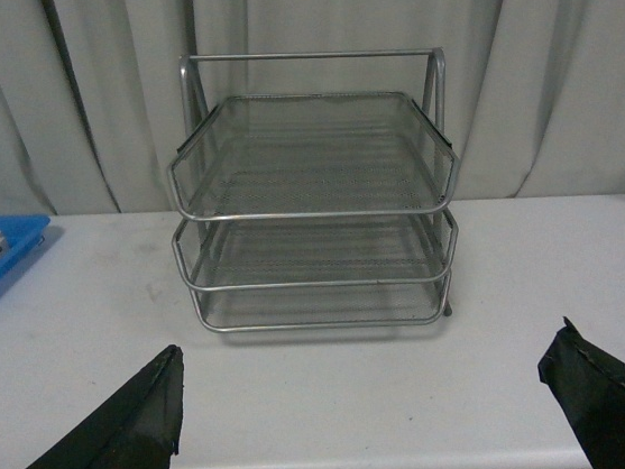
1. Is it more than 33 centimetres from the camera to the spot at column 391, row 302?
Yes
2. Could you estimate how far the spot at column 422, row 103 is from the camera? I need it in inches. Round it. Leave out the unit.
27
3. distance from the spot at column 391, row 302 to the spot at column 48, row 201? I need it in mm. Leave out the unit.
606
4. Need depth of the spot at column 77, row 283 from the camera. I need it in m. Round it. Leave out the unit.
0.61
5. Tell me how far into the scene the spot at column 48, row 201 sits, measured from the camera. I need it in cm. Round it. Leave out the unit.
76
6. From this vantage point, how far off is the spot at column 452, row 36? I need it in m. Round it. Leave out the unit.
0.63
